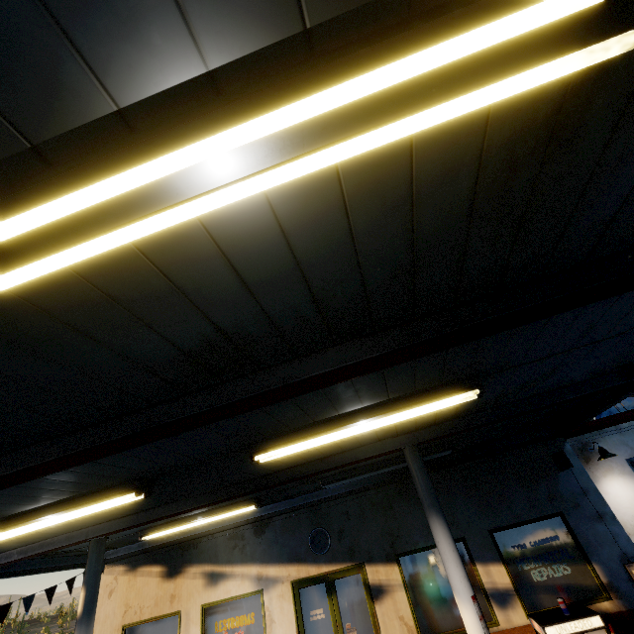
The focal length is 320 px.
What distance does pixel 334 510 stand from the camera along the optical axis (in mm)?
8586

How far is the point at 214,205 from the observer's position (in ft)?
3.79

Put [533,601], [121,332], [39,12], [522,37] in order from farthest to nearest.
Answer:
1. [533,601]
2. [121,332]
3. [522,37]
4. [39,12]

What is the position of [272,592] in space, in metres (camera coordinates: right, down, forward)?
(-1.11, 6.95, 7.98)

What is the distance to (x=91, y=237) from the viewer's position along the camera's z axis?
4.11 ft

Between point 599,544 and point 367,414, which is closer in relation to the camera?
point 367,414

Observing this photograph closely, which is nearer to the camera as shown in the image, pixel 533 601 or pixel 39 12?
pixel 39 12

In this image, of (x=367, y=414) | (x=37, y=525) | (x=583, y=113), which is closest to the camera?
(x=583, y=113)

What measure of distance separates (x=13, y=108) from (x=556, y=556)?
34.7 ft

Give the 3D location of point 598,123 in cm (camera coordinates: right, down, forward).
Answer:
(130, -89, 146)

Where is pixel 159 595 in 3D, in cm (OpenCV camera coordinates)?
(-425, 755, 858)

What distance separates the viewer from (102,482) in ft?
13.6

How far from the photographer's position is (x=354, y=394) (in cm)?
354

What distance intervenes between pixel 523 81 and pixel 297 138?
2.51 feet

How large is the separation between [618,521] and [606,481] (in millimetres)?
1341

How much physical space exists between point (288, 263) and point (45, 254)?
1049mm

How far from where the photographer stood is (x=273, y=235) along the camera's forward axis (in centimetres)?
158

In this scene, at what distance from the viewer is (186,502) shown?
19.2 feet

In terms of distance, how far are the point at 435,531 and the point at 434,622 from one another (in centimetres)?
429

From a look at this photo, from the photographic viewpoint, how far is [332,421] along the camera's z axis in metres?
4.00

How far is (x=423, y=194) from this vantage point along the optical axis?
5.17ft

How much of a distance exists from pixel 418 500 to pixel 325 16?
956 cm

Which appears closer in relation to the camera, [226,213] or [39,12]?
[39,12]
